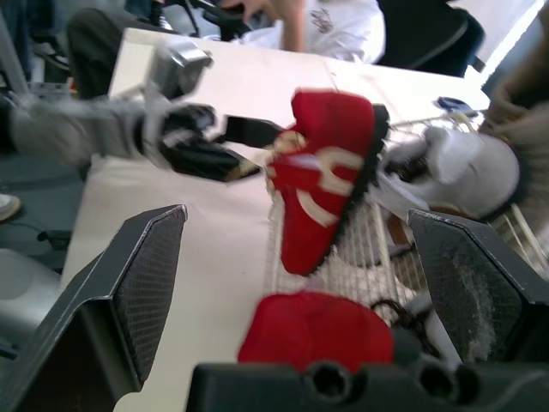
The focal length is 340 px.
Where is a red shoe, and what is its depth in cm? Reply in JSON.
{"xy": [319, 178], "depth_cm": 22.8}
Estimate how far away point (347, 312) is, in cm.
12.3
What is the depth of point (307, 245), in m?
0.26
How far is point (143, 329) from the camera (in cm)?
7.1
